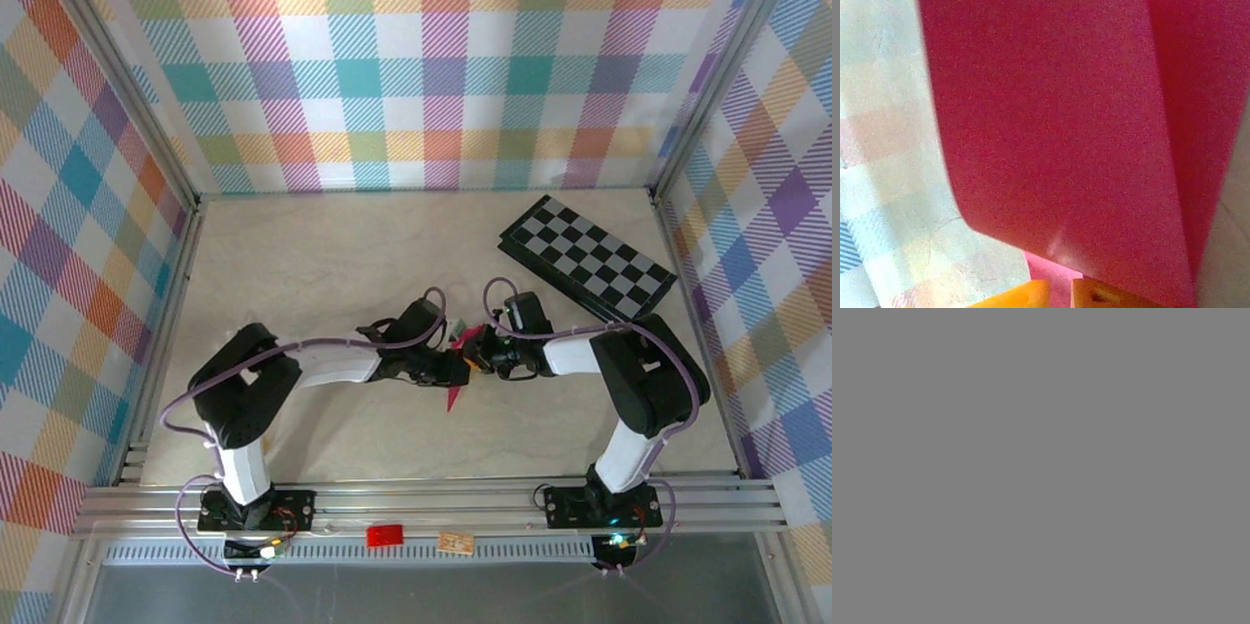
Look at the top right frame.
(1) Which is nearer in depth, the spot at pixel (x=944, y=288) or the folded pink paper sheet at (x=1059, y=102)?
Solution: folded pink paper sheet at (x=1059, y=102)
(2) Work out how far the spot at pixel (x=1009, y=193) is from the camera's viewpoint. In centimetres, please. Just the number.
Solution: 10.2
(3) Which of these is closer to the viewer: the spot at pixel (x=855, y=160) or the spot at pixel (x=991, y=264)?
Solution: spot at pixel (x=991, y=264)
